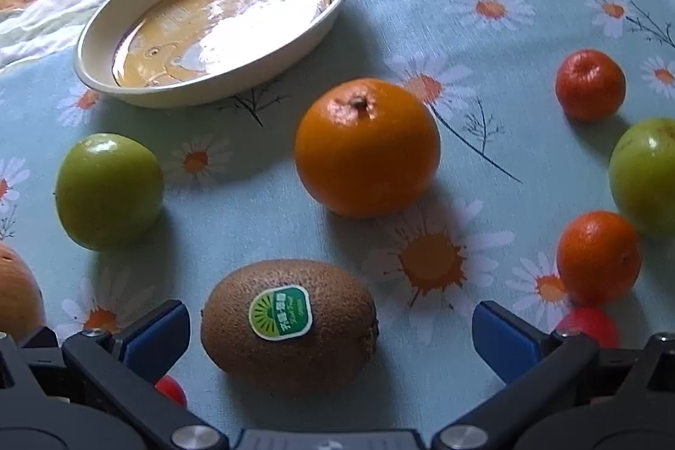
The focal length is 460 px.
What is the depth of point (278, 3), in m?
0.30
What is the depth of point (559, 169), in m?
0.20
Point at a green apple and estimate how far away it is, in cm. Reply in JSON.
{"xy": [663, 170], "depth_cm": 14.2}
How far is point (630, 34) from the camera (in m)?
0.25
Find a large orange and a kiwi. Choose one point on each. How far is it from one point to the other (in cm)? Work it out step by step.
Large orange: pixel (368, 142), depth ≈ 16.9 cm
Kiwi: pixel (309, 341), depth ≈ 13.9 cm
Offset in the image plane ≈ 6.9 cm
Depth offset = 16.9 - 13.9 = 3.0 cm
Distance = sqrt(offset in the image plane^2 + depth offset^2) = sqrt(6.9^2 + 3.0^2) = 7.5 cm
